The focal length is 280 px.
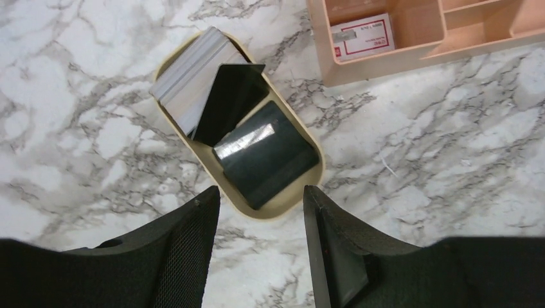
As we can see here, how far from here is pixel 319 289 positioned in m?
0.104

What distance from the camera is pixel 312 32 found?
296 mm

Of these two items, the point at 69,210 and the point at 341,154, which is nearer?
the point at 341,154

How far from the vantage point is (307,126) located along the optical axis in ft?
0.986

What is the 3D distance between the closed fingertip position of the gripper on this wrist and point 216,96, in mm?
121

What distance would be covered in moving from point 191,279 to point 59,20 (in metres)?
0.373

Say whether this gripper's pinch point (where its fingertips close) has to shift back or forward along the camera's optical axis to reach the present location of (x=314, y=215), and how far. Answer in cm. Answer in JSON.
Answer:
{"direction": "back", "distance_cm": 3.6}

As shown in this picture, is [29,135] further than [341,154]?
Yes

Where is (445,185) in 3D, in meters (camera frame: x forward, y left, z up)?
(0.292, -0.180, -0.030)

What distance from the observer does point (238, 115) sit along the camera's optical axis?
0.283m

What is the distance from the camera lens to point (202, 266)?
0.355 ft

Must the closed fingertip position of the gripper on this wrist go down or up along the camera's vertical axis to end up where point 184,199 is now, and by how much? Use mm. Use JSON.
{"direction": "down", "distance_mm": 29}

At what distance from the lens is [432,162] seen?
0.957 feet

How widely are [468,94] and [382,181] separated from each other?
12.6 centimetres

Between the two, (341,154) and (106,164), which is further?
(106,164)

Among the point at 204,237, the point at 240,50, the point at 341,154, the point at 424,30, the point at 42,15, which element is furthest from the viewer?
the point at 42,15

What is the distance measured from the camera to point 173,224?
0.294ft

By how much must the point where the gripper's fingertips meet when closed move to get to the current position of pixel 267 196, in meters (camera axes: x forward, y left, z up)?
(0.139, 0.001, -0.022)

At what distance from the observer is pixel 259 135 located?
11.38 inches

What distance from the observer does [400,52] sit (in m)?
0.208

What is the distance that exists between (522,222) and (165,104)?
37.7cm

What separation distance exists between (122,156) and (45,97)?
0.118 metres

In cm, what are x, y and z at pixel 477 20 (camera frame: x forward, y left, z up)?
(25.9, -19.1, 12.9)

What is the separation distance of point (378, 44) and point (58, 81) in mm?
359

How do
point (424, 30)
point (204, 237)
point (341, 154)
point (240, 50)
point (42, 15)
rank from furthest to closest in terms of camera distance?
point (42, 15) > point (341, 154) > point (240, 50) > point (424, 30) > point (204, 237)

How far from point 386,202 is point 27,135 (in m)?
0.422

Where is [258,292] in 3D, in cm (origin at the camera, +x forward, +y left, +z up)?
(31.4, 1.9, -15.3)
